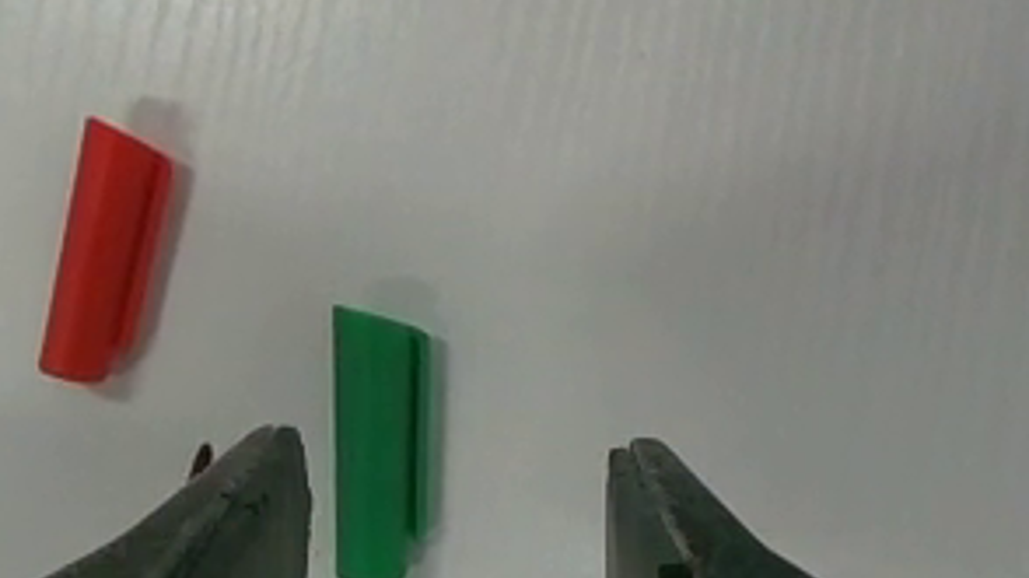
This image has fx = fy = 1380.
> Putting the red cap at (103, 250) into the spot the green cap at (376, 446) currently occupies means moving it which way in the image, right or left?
right
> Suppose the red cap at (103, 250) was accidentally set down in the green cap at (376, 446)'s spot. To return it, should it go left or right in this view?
left
